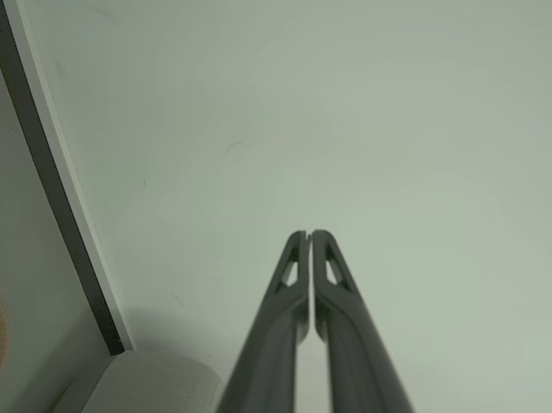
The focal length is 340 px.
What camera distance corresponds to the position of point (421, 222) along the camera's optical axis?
2.157 ft

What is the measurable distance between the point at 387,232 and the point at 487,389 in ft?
1.977

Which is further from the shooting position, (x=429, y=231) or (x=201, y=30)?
(x=429, y=231)

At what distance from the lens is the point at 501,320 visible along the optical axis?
75.2 cm

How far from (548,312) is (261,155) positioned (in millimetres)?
758

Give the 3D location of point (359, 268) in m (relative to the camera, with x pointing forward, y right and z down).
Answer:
(0.700, 0.175, 0.131)

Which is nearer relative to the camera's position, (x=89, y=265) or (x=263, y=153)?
(x=263, y=153)

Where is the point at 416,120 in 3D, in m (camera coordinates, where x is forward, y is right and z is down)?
(0.571, 0.243, -0.148)

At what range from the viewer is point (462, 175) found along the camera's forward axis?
60.8 centimetres

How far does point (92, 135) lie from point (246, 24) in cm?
33.8

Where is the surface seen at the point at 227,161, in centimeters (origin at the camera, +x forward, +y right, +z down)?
(63.1, -8.7, -8.3)

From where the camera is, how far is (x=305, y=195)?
2.127 ft

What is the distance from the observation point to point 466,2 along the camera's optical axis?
48.6 centimetres

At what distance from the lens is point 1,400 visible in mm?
571

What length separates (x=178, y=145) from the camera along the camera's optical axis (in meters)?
0.626

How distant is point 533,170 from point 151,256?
0.779 m

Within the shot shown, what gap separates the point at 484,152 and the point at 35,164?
32.77 inches

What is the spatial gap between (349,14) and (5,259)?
694mm

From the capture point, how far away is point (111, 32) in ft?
1.814

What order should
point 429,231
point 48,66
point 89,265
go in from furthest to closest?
point 89,265 → point 429,231 → point 48,66

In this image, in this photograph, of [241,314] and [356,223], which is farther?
[241,314]

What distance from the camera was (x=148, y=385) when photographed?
2.236ft

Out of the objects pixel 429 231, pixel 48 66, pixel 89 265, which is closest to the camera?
pixel 48 66
